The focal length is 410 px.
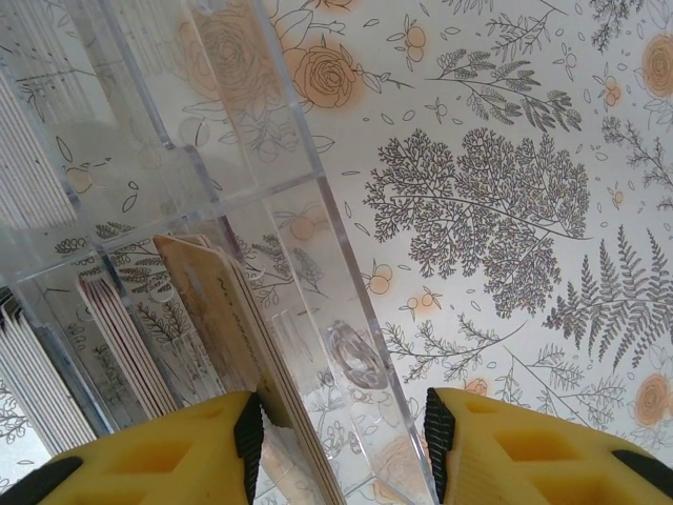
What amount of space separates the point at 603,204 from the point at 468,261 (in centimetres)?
11.3

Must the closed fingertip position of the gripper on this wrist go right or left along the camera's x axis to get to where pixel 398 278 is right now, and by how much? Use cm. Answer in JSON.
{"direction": "right", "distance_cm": 2.8}

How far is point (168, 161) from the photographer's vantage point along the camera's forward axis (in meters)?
0.161

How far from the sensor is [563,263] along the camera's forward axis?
0.253 m

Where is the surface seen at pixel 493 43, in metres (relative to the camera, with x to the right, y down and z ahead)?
(0.082, -0.111, 0.216)

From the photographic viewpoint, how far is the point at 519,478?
0.056 meters

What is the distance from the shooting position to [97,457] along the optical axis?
6.3 centimetres

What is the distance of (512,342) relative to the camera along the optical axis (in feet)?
0.796

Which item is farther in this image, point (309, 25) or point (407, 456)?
point (407, 456)

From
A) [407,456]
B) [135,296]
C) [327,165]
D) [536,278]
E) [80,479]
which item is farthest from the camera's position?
[536,278]

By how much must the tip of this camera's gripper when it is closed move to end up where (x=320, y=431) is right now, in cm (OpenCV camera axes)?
(-1.1, 5.2, 10.5)

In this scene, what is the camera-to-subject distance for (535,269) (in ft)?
0.802

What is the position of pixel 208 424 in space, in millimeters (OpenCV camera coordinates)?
(-24, 31, 74)

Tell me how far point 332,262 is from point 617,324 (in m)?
0.219

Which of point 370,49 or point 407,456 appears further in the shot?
point 407,456

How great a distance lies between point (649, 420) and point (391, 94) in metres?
0.311

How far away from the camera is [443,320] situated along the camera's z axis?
0.725 feet

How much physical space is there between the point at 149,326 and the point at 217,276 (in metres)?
0.100

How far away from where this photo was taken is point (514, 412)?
0.246ft

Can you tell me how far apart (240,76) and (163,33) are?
31 millimetres

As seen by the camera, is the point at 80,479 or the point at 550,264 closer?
the point at 80,479

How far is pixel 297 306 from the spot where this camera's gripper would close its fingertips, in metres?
0.097

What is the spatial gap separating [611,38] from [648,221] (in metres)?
0.124

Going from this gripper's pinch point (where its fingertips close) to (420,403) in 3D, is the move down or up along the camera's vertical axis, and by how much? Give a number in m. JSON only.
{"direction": "down", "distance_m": 0.046}

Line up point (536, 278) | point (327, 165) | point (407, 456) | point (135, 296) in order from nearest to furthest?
point (135, 296)
point (327, 165)
point (407, 456)
point (536, 278)

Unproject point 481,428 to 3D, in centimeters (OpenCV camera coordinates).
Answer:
(2.4, 3.0, 7.0)

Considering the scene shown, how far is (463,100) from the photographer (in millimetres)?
212
